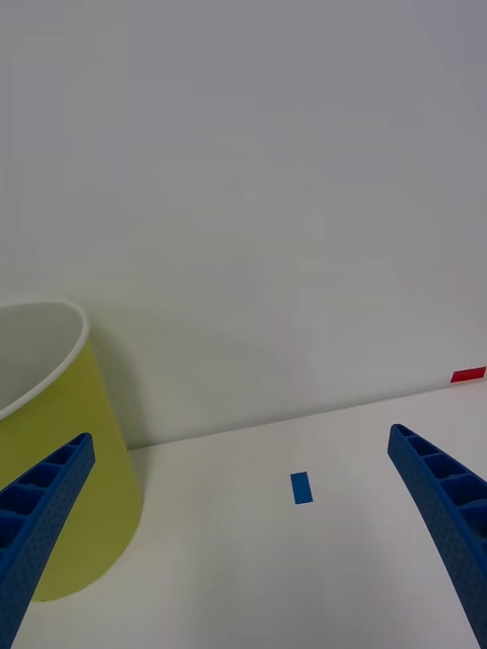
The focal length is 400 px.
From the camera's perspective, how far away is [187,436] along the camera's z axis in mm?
533

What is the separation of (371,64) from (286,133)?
0.088 metres

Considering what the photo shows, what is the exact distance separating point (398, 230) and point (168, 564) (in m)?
0.407

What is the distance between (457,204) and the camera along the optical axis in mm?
400

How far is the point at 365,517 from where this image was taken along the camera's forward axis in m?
0.394

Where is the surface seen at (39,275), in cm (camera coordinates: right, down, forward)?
(-20.2, -5.3, 39.9)

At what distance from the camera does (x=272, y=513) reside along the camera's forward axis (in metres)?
0.415

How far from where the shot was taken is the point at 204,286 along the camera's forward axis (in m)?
0.423

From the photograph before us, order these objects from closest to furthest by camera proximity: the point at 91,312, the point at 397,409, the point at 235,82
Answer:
the point at 235,82 < the point at 91,312 < the point at 397,409

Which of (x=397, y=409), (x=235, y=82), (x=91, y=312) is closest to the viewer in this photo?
(x=235, y=82)

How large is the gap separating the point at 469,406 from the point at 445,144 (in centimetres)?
31.0

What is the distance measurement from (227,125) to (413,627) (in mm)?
442

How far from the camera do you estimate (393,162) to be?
1.225ft

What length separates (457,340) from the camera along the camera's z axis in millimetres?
493

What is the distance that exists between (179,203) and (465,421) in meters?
0.411

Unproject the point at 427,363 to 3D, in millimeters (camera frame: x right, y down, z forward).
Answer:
(241, 46, 508)

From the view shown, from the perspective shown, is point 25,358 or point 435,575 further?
point 25,358

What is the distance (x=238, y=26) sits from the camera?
0.314m

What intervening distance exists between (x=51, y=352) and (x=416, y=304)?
0.412 meters

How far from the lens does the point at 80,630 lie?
351 millimetres

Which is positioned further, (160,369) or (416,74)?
(160,369)

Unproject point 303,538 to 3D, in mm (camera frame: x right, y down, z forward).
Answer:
(63, 207, 387)
